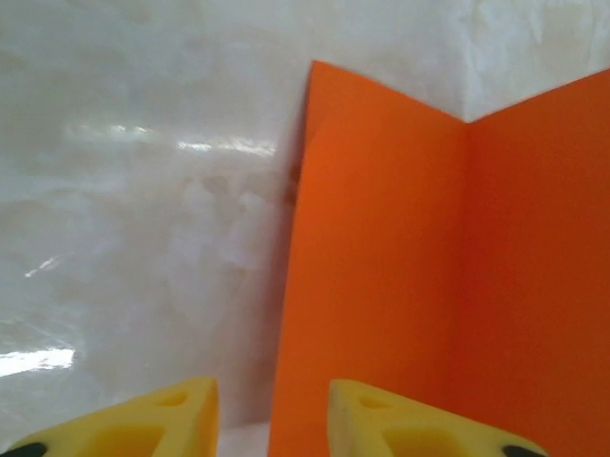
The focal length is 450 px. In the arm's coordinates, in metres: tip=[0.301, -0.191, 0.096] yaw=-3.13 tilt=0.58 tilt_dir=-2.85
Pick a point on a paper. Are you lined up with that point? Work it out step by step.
Paper: pixel (414, 301)
Going straight down, the gripper lands at: (152, 273)
Error right in the image ≈ 0.101 m
Error up in the image ≈ -0.022 m
Image right, in the arm's axes = (cos(yaw), sin(yaw)) = (cos(-3.13), sin(-3.13)) = (-1.000, -0.012)
Image up, in the arm's axes = (-sin(yaw), cos(yaw)) = (0.012, -1.000)
Move = error right * image right + error up * image up = 0.101 * (-1.000, -0.012) + (-0.022) * (0.012, -1.000) = (-0.101, 0.021) m
New position = tip + move = (0.301, -0.191) + (-0.101, 0.021) = (0.200, -0.170) m
Distance to move = sqrt((-0.101)^2 + 0.021^2) = 0.103 m
Lined up (within 0.02 m)? 0.103 >= 0.02, so no
